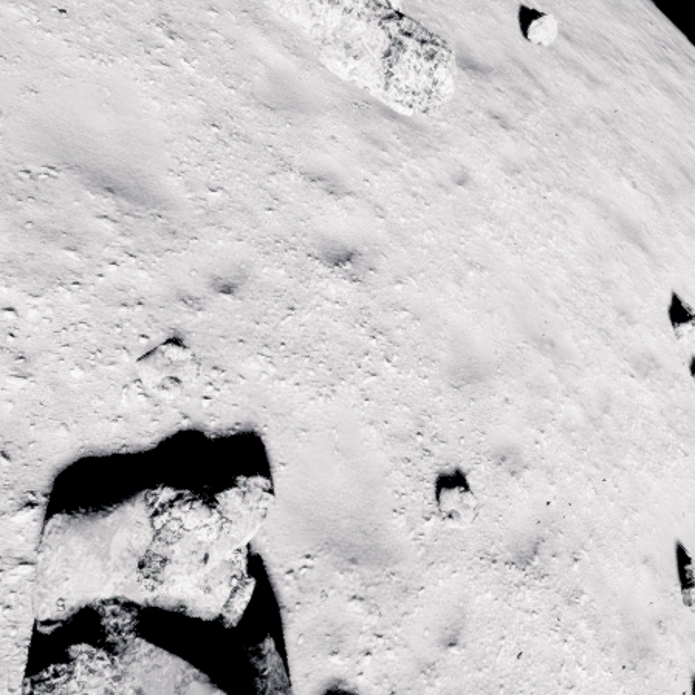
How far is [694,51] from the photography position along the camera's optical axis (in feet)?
54.8

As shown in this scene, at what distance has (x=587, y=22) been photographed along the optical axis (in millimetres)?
12057

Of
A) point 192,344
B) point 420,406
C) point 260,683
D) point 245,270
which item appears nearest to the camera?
point 260,683

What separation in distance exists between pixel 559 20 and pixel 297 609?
43.4 ft

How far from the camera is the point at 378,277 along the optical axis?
6050 mm

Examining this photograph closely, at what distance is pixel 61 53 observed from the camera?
5141 millimetres

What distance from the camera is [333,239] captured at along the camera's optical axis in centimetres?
594

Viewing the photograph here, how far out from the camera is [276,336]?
5.08 metres

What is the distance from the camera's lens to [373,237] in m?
6.28

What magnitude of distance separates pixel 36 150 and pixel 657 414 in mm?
9129

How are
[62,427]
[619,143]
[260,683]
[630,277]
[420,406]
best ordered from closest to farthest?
[260,683] → [62,427] → [420,406] → [630,277] → [619,143]

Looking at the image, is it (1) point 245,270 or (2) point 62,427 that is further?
(1) point 245,270

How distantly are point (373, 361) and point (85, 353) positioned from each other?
9.11ft

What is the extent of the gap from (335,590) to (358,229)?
406 cm

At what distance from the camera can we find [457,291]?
6.65m

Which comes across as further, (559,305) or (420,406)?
(559,305)

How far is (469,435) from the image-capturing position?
587 centimetres

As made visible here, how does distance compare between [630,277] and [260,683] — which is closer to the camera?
[260,683]

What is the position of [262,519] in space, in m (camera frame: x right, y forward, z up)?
(-0.69, 4.12, -1.43)

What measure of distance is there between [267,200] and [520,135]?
18.4ft

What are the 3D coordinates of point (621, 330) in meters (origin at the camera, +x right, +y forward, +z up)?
(4.77, 8.31, 0.29)

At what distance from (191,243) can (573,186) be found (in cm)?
740

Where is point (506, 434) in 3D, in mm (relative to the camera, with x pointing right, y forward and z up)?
(2049, 6186, -1115)
